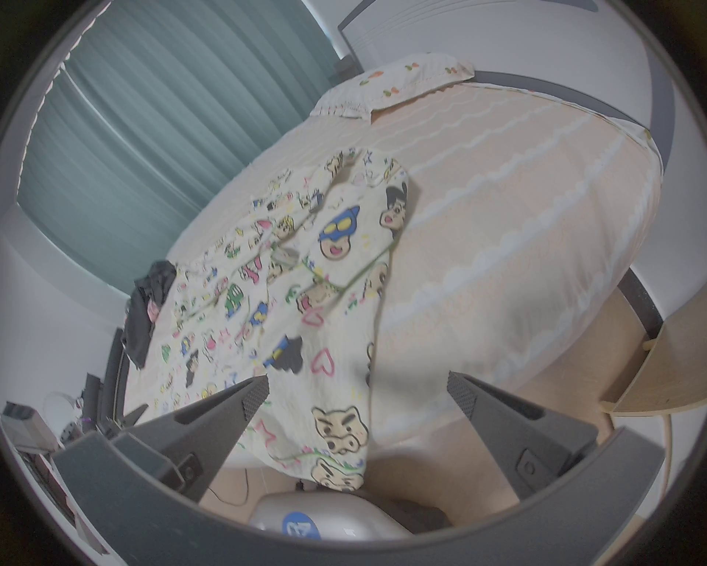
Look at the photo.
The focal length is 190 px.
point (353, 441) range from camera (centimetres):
12.0
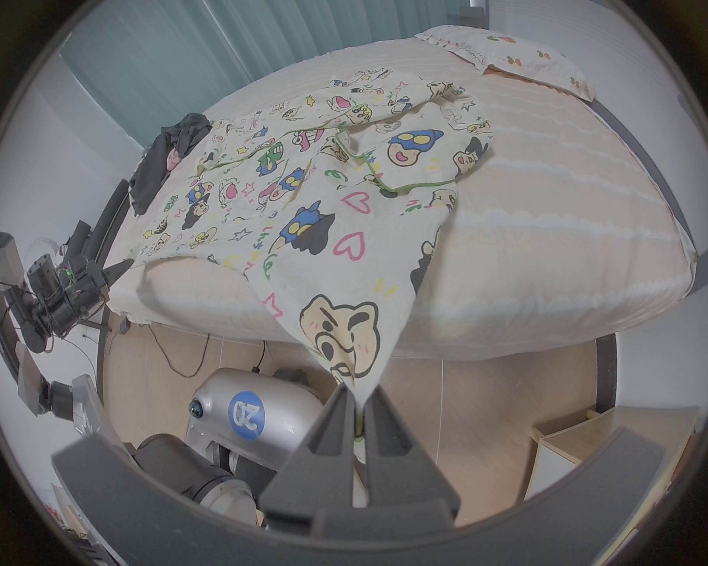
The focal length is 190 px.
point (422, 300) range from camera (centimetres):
13.9
